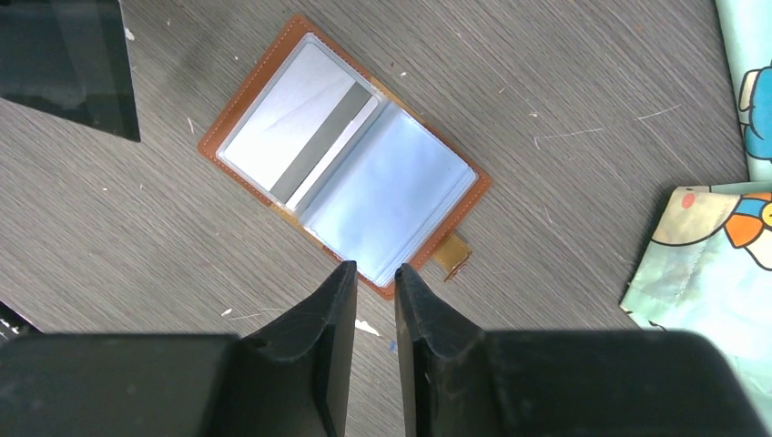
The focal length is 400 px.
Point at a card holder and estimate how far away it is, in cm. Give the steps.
Location: (314, 137)
Edge pixels: (246, 80), (468, 256)
Apparent size = √((468 - 246)² + (256 - 80)²) = 283 px
Actual size ≈ 17.7 cm
Depth = focal length · actual size / apparent size = 400 · 17.7 / 283 = 25.0 cm
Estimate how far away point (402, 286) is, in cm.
11.5
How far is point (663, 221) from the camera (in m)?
0.248
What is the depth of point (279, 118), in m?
0.236
